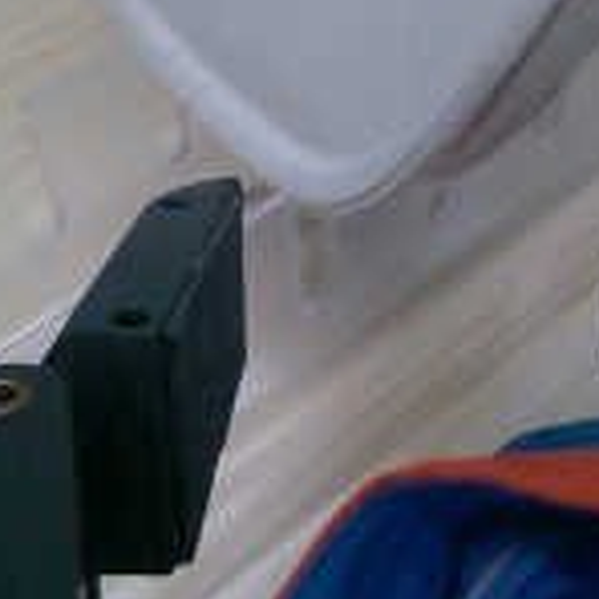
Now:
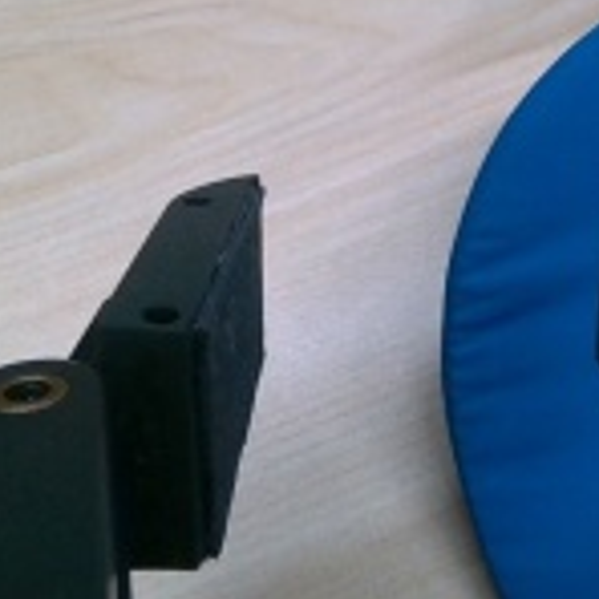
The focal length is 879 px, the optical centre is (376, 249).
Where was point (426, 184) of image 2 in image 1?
out of view
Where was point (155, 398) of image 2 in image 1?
on the gripper
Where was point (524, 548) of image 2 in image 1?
out of view
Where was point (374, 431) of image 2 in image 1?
out of view
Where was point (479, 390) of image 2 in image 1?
out of view
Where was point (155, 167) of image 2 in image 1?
out of view
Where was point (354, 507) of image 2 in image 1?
out of view
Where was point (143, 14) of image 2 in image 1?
out of view
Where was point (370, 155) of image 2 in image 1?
out of view
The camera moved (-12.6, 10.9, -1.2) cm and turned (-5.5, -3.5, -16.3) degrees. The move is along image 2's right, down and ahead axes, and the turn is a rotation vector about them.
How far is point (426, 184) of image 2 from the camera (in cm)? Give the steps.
Match in image 1: out of view, so can't triangulate
Depth ~ 17.6 cm
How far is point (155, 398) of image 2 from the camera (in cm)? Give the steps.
Match in image 1: it moves with the camera, so can't triangulate
Depth ~ 7.7 cm
